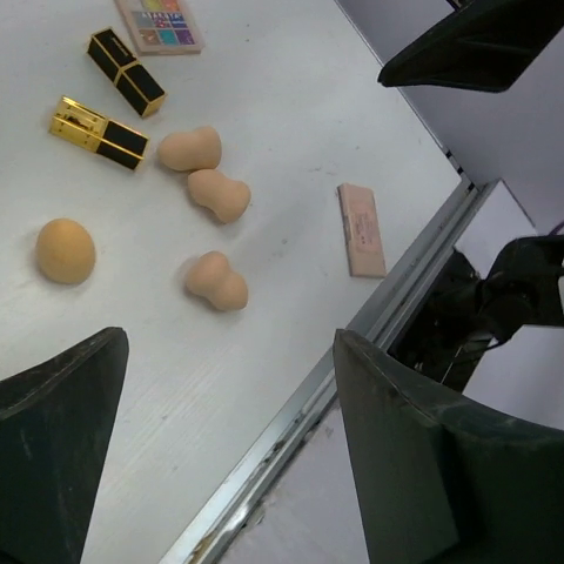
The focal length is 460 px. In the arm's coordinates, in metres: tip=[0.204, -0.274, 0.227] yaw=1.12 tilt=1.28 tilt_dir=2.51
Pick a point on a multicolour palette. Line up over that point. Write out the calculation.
Multicolour palette: pixel (159, 24)
Where the gripper would land: (84, 398)
Offset right in the picture ~ 0.024 m
Offset up in the picture ~ 0.353 m
Picture right, in the arm's axes = (cos(yaw), sin(yaw)) = (cos(1.12), sin(1.12)) = (0.436, 0.900)
Picture up, in the arm's axes = (-sin(yaw), cos(yaw)) = (-0.900, 0.436)
Move = offset right * picture right + offset up * picture up = 0.024 * (0.436, 0.900) + 0.353 * (-0.900, 0.436) = (-0.307, 0.176) m
Goal = tip + move = (0.204, -0.274) + (-0.307, 0.176) = (-0.103, -0.098) m
Distance to move = sqrt((-0.307)**2 + 0.176**2) = 0.354 m
Lined up already (within 0.02 m)? 0.354 >= 0.02, so no
